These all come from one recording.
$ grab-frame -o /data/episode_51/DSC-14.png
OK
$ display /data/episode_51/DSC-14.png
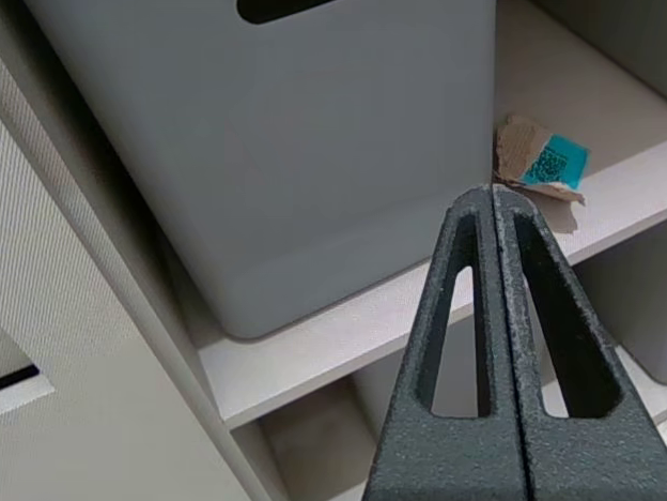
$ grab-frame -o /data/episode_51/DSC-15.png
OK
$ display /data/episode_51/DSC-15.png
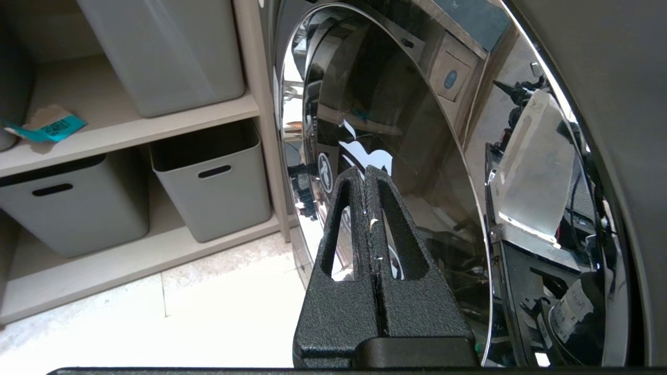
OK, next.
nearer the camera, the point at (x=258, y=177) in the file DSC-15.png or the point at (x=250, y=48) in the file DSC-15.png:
point at (x=250, y=48) in the file DSC-15.png
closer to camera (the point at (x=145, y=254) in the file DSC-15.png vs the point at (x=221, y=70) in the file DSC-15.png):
point at (x=221, y=70) in the file DSC-15.png
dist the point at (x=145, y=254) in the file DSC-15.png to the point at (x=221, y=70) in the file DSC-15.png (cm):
58.3
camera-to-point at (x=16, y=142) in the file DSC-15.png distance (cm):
65.5
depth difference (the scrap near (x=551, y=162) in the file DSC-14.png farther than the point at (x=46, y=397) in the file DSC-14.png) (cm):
19.0
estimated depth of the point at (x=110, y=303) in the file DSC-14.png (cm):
38.5
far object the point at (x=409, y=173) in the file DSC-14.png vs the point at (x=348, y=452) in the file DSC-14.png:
point at (x=348, y=452) in the file DSC-14.png
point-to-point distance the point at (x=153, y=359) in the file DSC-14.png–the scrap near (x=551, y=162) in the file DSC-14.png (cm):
37.6
